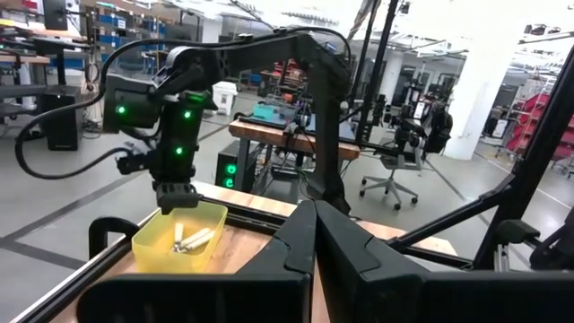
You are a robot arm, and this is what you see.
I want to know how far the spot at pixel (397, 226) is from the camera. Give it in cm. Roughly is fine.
261 cm

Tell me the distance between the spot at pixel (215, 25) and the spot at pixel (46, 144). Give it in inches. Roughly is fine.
133 in

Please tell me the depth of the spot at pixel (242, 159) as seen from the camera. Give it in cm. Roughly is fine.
198 cm

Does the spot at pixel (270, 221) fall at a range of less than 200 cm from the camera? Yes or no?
yes

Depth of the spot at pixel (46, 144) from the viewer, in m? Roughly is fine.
3.10 m

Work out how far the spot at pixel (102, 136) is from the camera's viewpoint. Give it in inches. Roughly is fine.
141 in

